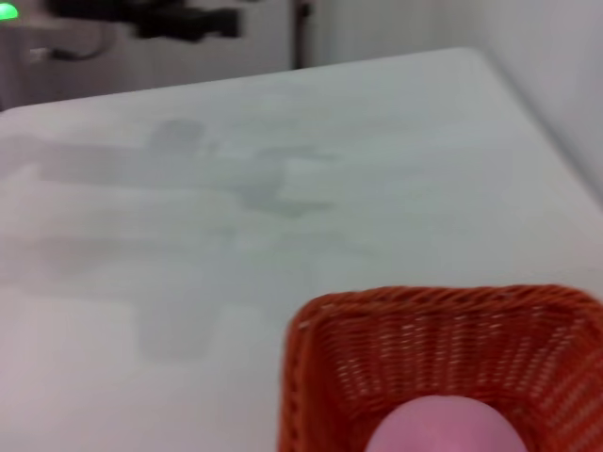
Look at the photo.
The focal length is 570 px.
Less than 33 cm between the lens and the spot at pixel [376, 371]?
no
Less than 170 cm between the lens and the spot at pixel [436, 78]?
yes
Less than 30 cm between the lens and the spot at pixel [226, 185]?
no
